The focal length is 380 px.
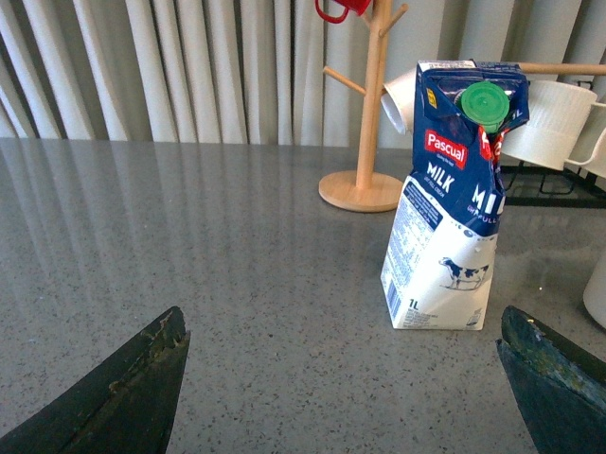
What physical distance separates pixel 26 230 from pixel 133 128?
0.388m

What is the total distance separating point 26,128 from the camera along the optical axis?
2.416ft

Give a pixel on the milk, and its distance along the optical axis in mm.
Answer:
[450, 209], 255 mm

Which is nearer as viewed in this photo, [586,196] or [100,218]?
[100,218]

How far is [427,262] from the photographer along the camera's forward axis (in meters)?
0.270

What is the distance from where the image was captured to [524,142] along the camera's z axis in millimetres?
475

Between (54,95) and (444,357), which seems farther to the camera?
(54,95)

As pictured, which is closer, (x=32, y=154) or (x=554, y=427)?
(x=554, y=427)

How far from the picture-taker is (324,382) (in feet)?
0.850

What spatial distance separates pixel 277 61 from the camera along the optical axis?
666 millimetres

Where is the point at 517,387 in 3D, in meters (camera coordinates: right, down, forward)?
(0.052, 0.038, 0.091)

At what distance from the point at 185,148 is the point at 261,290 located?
0.459m

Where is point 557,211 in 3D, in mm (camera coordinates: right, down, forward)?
(352, -30, 519)

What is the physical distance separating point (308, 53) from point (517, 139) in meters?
0.364

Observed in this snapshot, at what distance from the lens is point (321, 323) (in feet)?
1.017

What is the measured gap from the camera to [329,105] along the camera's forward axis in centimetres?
70.0

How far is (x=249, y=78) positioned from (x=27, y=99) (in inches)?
16.87

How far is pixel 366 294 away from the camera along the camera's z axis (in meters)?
0.347
